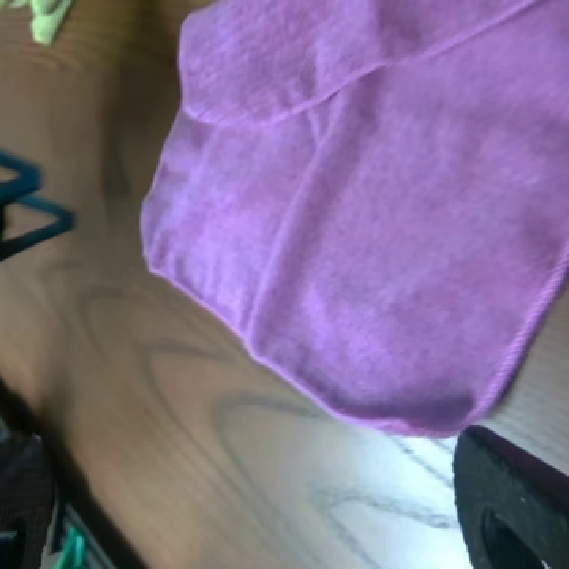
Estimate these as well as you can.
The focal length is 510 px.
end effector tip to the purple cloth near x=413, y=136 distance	21 centimeters
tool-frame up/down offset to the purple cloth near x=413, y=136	3 centimeters up
